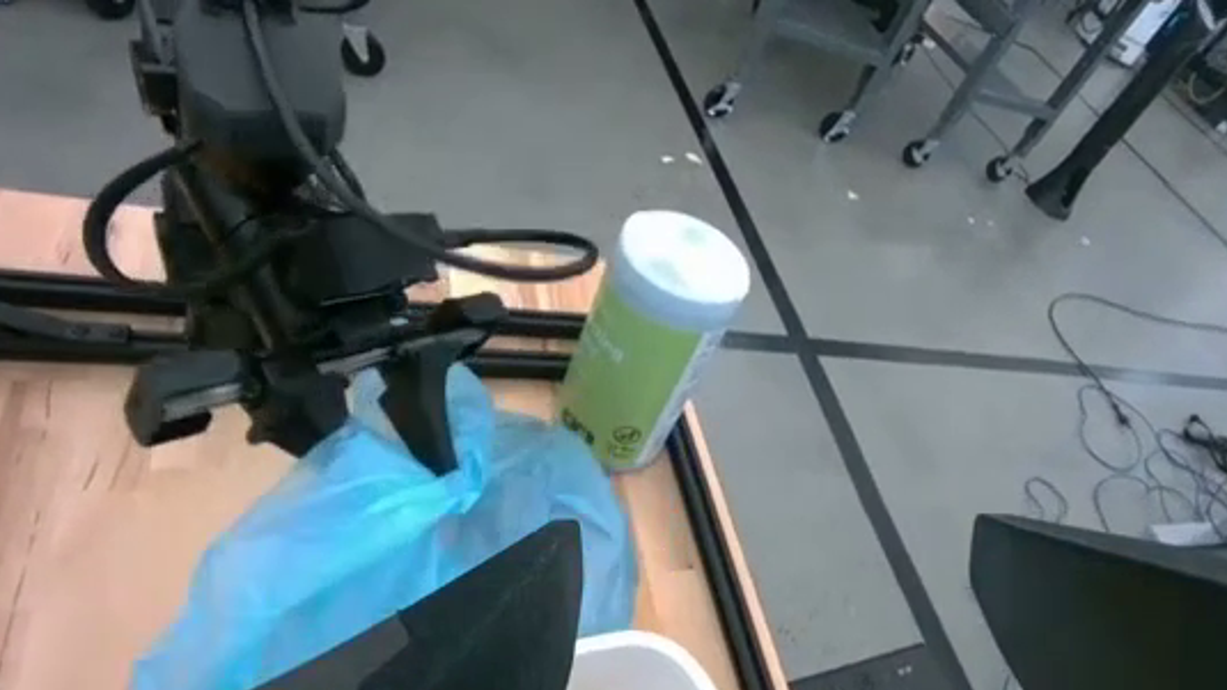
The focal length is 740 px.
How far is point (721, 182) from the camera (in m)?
2.63
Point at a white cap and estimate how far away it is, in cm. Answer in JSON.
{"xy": [684, 257], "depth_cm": 55.2}
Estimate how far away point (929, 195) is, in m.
3.18
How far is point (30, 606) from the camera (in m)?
0.44
